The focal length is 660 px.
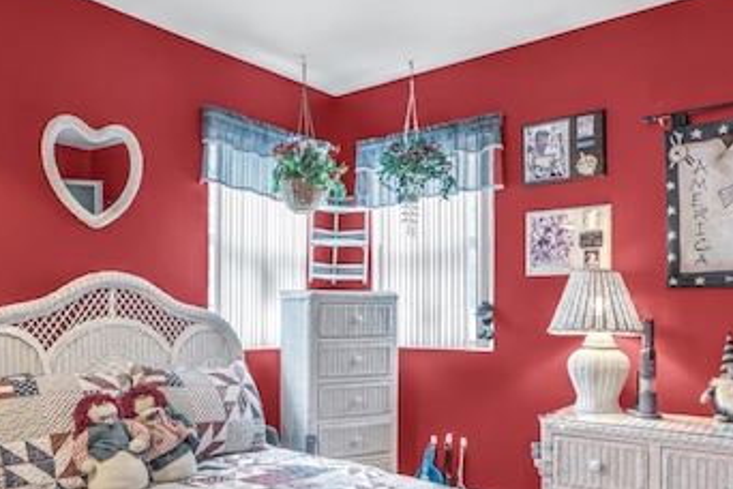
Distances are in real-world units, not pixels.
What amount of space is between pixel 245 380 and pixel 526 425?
5.02 ft

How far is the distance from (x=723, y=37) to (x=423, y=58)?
56.1 inches

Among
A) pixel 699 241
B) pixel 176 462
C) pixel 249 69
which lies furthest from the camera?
pixel 249 69

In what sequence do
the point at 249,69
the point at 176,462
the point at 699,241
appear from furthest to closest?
1. the point at 249,69
2. the point at 699,241
3. the point at 176,462

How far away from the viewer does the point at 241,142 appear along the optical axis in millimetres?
3631

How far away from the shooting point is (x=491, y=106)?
3.80 meters

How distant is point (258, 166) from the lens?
3746 millimetres

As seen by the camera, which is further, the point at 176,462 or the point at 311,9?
the point at 311,9

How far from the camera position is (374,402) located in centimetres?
364

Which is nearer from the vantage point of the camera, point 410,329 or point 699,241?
point 699,241

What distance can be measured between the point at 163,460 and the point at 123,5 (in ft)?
6.85

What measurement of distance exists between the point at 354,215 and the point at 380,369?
1.09 m

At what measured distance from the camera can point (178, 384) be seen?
2633 mm

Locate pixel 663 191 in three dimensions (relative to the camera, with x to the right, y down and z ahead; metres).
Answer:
(1.35, -0.23, 3.26)

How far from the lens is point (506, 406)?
3.61 meters

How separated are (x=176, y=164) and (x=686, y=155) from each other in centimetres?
241

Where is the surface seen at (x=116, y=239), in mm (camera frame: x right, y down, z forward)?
(-1189, -24, 3029)

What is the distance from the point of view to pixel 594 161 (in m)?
3.44

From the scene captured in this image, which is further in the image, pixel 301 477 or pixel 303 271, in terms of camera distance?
pixel 303 271

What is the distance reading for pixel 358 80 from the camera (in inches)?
164

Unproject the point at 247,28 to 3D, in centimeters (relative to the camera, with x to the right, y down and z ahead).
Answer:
(-61, -107, 337)

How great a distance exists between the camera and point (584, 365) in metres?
3.09

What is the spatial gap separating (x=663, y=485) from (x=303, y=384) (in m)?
1.68
